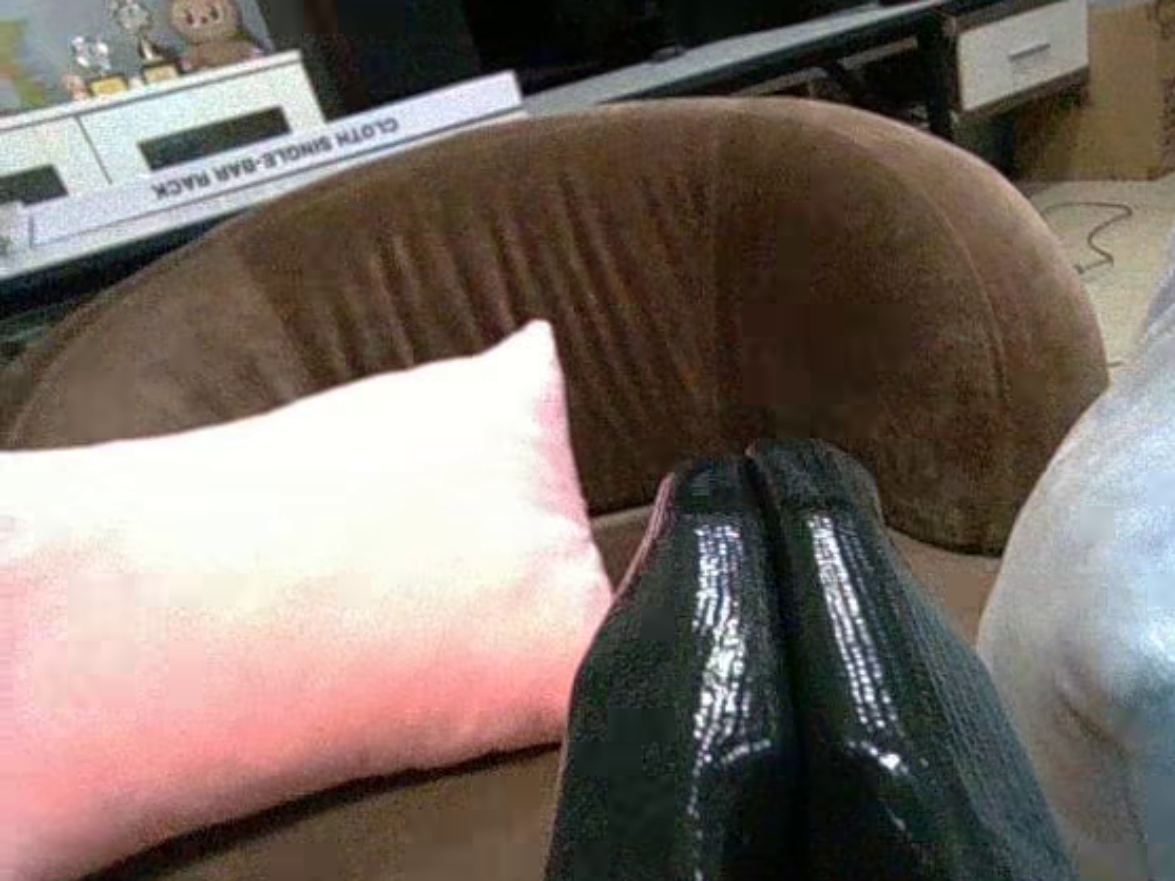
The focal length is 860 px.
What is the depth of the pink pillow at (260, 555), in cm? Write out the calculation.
Real size: about 23.6 cm
Edge pixels: (228, 424), (317, 789)
Size in pixels = sqrt((317 - 228)^2 + (789 - 424)^2) = 376 px
Distance = focal length * real size / size in pixels = 860 * 23.6 / 376 = 54.0 cm
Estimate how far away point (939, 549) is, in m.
0.652
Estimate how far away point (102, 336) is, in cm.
69.3
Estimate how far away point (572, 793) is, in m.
0.062
